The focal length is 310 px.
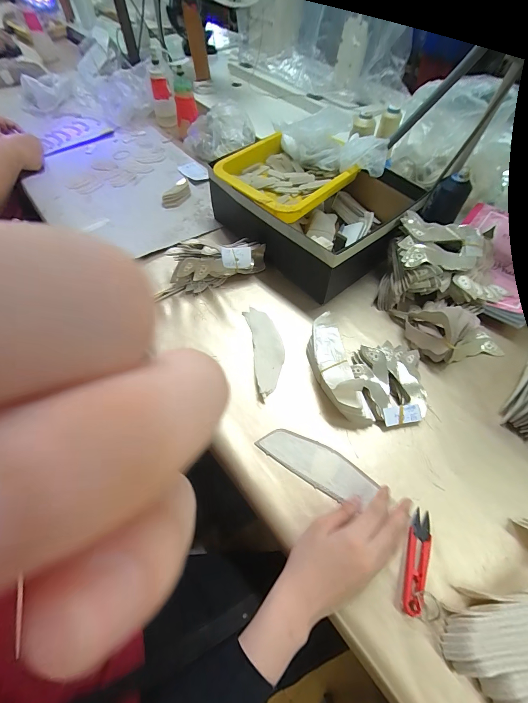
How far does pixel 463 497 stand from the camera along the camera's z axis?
1.234ft

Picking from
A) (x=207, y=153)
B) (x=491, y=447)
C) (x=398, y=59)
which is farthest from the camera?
(x=398, y=59)

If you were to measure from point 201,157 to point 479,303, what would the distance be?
26.94 inches

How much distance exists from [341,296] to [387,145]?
27.8 cm

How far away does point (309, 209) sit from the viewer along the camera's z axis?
51.5cm

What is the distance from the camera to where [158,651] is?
35.6 cm

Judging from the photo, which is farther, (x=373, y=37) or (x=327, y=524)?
(x=373, y=37)

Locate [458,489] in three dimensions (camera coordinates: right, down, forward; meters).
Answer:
(0.242, 0.172, 0.381)

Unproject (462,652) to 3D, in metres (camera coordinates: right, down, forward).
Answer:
(0.184, 0.279, 0.283)

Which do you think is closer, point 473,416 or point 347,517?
point 347,517

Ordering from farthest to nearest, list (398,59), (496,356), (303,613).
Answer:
(398,59), (496,356), (303,613)

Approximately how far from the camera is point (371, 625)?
1.027 ft

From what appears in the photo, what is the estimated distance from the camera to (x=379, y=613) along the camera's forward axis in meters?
0.317

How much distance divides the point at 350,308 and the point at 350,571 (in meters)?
0.379

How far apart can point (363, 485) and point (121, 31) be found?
1499 millimetres

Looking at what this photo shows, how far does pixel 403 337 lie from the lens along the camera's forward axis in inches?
19.39

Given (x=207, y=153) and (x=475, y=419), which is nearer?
(x=475, y=419)

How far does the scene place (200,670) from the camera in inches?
13.29

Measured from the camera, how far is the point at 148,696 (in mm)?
316

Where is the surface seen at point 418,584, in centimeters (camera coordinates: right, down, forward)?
(16.4, 24.7, 32.4)

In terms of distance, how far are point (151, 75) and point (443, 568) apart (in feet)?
3.702

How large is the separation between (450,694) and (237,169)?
29.66 inches

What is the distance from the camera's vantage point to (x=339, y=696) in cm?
76.0
